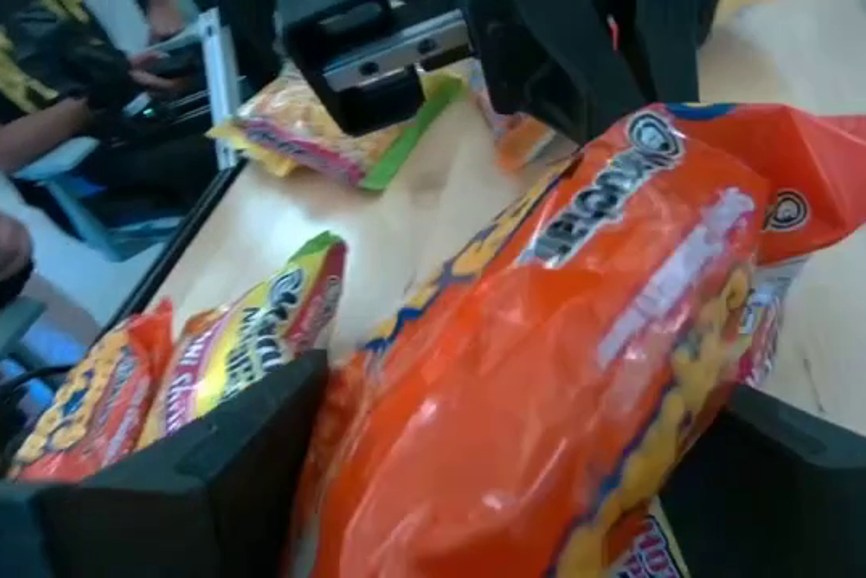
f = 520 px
[request] Tell me the distance from the viewpoint to the red-orange spicy chicken packet at <525, 398>.
[reply] around 6.1 cm
